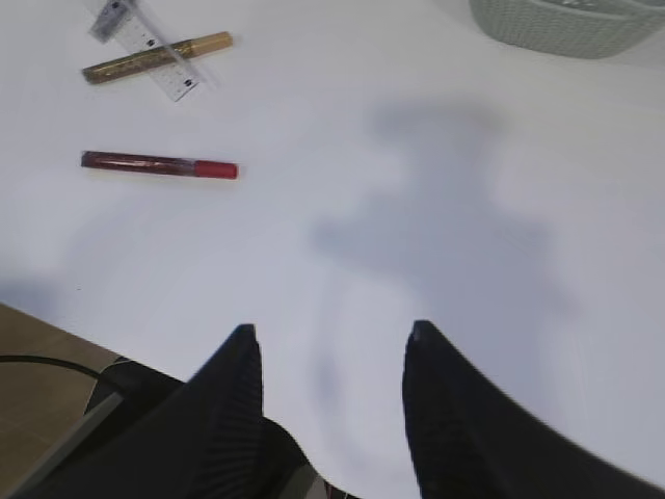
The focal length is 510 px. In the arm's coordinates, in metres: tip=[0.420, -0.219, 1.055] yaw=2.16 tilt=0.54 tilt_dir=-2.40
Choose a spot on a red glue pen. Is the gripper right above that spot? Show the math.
Red glue pen: pixel (158, 165)
Where the gripper would land: (356, 301)
Error right in the image ≈ -0.160 m
Error up in the image ≈ 0.110 m
Image right, in the arm's axes = (cos(yaw), sin(yaw)) = (cos(2.16), sin(2.16)) = (-0.556, 0.831)
Image up, in the arm's axes = (-sin(yaw), cos(yaw)) = (-0.831, -0.556)
Move = error right × image right + error up × image up = -0.160 × (-0.556, 0.831) + 0.110 × (-0.831, -0.556) = (-0.002, -0.194) m
Target = tip + move = (0.420, -0.219) + (-0.002, -0.194) = (0.418, -0.413) m
Distance to move = √((-0.002)² + (-0.194)²) = 0.194 m
Lined up (within 0.02 m)? 0.194 ≥ 0.02, so no
